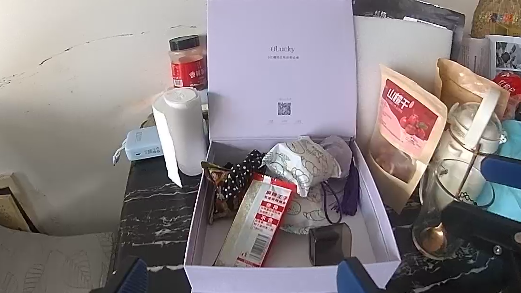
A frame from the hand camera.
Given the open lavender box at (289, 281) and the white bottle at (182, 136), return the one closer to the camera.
open lavender box

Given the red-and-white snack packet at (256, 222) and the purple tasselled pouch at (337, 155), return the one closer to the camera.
red-and-white snack packet

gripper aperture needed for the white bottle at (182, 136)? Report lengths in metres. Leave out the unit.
0.073

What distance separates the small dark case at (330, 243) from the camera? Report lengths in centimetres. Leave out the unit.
32.0

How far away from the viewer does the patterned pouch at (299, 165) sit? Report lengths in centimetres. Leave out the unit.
35.0

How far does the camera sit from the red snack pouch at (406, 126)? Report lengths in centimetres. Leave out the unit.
33.2

